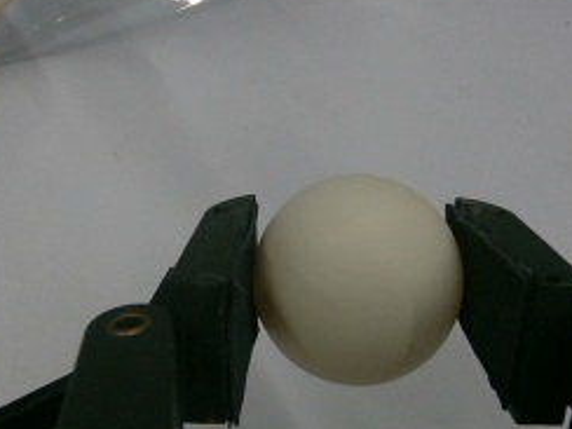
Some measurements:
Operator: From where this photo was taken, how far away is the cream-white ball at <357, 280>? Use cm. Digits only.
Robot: 7.7
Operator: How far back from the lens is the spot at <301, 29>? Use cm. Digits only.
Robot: 24.8
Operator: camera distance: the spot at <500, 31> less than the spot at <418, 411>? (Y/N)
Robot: N
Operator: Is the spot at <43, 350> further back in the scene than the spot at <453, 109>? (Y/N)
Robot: N
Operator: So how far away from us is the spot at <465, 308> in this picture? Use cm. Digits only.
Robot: 8.7
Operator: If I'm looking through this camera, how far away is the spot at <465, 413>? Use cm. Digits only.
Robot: 16.1
